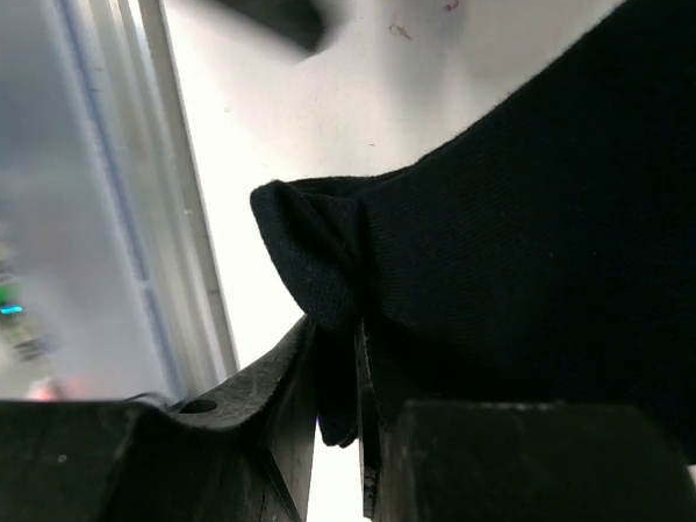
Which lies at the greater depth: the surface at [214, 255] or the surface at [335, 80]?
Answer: The surface at [214, 255].
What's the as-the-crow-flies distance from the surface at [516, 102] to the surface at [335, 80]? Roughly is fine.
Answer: 55 millimetres.
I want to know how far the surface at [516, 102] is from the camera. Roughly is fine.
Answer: 97 millimetres.
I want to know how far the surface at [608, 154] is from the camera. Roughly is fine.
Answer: 86 millimetres.
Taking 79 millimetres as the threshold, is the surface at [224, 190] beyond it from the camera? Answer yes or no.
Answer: Yes.
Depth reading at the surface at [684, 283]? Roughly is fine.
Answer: 85 millimetres.
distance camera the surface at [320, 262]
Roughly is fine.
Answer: 130 millimetres.
